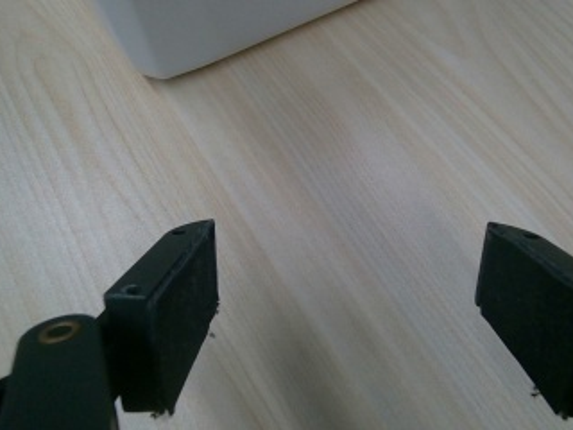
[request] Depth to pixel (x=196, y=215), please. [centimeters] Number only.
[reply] 15.2
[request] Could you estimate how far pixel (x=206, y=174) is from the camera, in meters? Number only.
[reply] 0.157
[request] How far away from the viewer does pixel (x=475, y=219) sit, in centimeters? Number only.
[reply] 15.8
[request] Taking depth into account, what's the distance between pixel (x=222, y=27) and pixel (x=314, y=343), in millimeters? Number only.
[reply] 125
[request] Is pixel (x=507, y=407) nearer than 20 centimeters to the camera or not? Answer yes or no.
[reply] yes
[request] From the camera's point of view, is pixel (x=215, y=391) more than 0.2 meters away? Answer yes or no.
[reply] no
